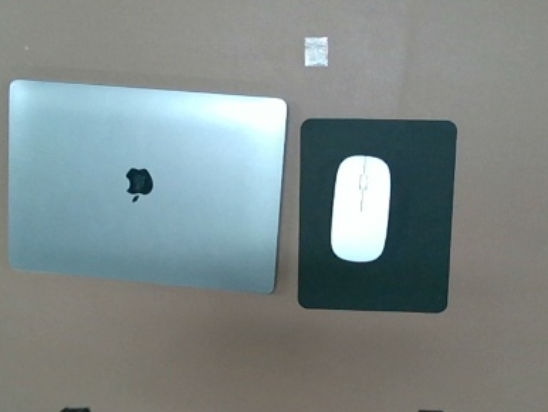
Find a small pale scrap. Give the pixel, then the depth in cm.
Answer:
[317,51], 57.6 cm

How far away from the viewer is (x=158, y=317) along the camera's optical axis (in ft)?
2.06

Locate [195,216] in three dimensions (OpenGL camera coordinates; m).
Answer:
(-0.085, -0.012, -0.602)

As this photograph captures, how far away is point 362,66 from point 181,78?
193 millimetres

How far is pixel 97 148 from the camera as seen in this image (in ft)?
1.98

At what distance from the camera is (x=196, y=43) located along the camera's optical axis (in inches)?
23.16

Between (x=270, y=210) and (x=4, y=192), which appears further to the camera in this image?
(x=4, y=192)

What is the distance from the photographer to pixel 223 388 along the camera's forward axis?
0.63 meters

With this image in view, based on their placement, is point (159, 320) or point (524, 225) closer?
point (524, 225)

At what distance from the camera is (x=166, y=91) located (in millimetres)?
590

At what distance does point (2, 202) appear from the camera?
2.075 feet

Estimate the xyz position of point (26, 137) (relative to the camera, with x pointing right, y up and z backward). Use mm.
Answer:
(-273, 76, -614)

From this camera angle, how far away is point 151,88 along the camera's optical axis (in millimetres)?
599

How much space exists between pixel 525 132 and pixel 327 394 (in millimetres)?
357

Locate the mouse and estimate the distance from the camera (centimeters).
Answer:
(359, 210), 59.0 centimeters

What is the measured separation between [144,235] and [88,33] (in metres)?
0.23

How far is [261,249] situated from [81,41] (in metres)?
0.30

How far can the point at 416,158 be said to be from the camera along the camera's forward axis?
57.8cm
